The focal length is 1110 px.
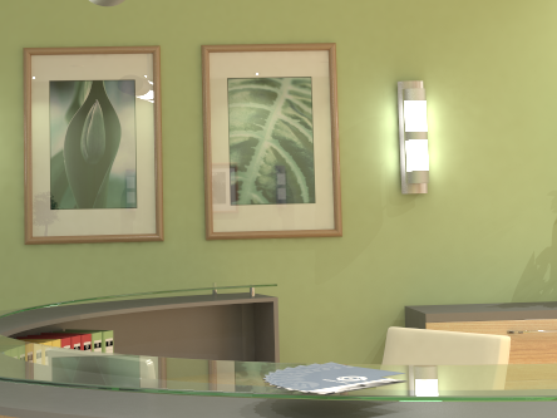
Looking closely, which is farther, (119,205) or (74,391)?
(119,205)

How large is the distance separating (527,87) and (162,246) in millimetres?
2070

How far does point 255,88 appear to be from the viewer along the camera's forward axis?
570cm

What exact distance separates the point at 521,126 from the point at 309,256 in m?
1.30

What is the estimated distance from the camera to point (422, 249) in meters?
5.79

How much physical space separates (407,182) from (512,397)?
12.3ft

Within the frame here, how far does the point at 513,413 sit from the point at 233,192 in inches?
144

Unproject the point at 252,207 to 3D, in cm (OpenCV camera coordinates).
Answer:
(-13, -1, 569)

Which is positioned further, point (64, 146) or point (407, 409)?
point (64, 146)

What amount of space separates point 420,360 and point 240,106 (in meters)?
2.22

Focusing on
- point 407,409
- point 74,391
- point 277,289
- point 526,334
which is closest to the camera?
point 407,409

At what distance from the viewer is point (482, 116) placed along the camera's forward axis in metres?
5.82

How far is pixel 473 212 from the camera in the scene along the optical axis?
5.81 metres

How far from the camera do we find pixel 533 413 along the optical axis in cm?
211

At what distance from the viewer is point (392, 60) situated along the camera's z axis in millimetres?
5778

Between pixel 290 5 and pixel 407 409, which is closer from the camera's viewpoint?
pixel 407 409

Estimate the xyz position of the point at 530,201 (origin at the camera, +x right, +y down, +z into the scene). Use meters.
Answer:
(1.30, -0.04, 5.85)

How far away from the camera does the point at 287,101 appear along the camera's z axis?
572 cm

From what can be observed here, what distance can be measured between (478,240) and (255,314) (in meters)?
1.27

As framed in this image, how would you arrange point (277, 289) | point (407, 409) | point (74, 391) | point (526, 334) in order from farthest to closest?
point (277, 289), point (526, 334), point (74, 391), point (407, 409)

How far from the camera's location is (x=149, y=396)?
94.1 inches

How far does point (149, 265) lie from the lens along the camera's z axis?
5644mm

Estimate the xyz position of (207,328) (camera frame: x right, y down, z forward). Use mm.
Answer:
(-334, 554, 5269)
